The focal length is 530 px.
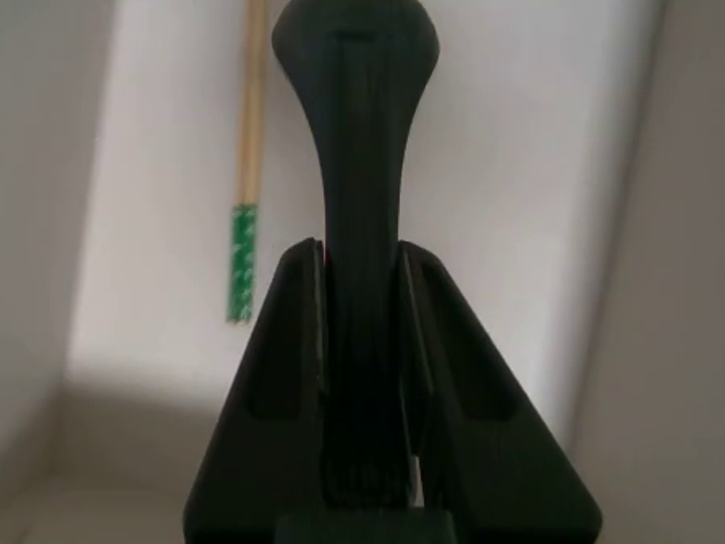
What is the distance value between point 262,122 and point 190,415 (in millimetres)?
196

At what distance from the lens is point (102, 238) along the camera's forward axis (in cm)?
32.9

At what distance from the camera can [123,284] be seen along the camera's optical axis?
33.4 centimetres

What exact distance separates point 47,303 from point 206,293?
9.3 centimetres

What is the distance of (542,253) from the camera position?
0.350 metres

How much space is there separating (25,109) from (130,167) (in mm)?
79

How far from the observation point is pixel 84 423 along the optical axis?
342 mm

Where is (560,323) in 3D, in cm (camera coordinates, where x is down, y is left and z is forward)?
(3.3, -12.7, 35.5)

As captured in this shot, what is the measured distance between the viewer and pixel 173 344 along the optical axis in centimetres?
34.1

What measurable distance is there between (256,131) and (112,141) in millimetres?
90

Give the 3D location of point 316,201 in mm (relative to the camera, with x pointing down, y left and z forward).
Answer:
(-44, 29, 336)

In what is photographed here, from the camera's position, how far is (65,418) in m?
0.341

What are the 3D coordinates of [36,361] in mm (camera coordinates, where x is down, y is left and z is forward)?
(53, 191, 298)

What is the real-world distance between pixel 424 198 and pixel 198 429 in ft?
0.695

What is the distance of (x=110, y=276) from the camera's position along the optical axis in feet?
1.091

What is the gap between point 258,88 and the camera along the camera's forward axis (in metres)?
0.325

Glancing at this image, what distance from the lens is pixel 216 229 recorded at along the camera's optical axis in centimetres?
33.5

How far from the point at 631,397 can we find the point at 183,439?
27.4 cm
